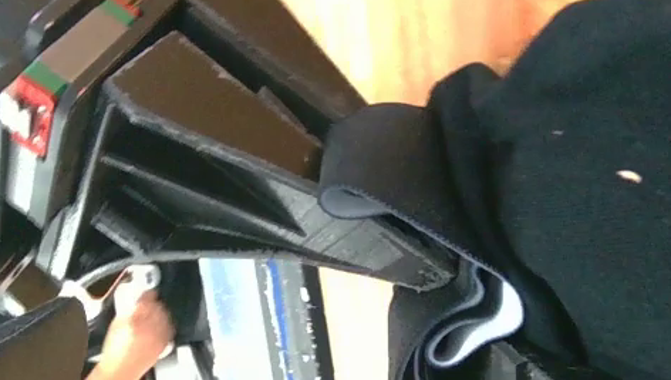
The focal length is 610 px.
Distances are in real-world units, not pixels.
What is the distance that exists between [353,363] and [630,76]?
19.0cm

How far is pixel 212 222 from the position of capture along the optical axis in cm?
15.4

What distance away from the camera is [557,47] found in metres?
0.110

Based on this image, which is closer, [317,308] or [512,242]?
[512,242]

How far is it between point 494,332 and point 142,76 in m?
0.082

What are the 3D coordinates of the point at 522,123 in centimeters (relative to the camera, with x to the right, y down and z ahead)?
(3.4, -1.2, 11.7)

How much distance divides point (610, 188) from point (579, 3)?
0.106ft

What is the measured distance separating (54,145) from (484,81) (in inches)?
3.40

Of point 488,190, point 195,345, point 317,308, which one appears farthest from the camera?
point 195,345

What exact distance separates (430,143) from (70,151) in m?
0.072

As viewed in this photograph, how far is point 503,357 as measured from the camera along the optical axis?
10.7cm

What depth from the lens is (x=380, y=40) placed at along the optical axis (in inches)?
7.56

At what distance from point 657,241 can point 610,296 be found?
0.012 metres

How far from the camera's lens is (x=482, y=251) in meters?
0.114

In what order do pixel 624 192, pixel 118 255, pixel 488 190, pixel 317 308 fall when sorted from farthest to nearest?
pixel 317 308 → pixel 118 255 → pixel 488 190 → pixel 624 192

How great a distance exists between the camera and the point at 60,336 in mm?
126

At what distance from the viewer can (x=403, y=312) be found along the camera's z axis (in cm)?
14.1

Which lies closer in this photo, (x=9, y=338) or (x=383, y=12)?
(x=9, y=338)

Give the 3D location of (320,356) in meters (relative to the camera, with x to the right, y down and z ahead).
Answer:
(-0.008, 0.091, 0.326)

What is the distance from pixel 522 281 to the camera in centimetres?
11.2

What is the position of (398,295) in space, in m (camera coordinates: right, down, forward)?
(0.015, 0.025, 0.147)

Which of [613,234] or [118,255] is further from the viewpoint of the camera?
[118,255]

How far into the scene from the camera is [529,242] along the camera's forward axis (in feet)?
0.359
